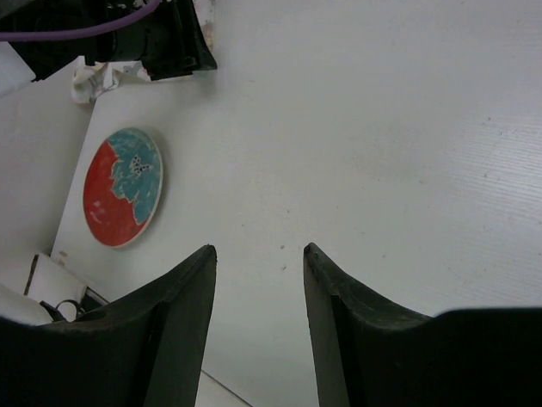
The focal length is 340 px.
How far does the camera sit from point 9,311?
1.325ft

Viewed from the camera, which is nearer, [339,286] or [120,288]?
[339,286]

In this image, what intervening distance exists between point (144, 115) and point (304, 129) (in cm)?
33.4

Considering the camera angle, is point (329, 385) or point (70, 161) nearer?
point (329, 385)

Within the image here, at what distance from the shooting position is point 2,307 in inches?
15.65

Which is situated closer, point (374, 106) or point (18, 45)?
point (18, 45)

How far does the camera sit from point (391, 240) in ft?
1.22

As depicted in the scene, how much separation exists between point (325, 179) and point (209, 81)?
269 mm

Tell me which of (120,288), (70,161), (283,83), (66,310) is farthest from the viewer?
(70,161)

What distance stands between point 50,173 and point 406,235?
713 millimetres

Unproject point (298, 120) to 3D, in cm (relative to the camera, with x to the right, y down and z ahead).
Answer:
(3.7, -10.9, 45.2)

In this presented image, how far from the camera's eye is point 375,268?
376 millimetres

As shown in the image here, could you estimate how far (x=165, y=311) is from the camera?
0.08m

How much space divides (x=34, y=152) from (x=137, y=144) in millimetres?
255

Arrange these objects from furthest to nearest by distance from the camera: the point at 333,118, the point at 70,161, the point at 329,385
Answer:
1. the point at 70,161
2. the point at 333,118
3. the point at 329,385

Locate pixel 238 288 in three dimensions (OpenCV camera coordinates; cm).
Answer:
(-4.4, 11.7, 46.5)

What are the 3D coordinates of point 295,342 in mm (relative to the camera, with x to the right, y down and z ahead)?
(30, 170, 411)

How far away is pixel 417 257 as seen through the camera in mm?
355

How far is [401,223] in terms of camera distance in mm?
368

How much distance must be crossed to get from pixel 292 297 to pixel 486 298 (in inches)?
8.14

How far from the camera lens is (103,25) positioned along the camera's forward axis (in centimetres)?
33.4

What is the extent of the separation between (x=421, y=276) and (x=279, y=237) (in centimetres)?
17.6

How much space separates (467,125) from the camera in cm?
34.7
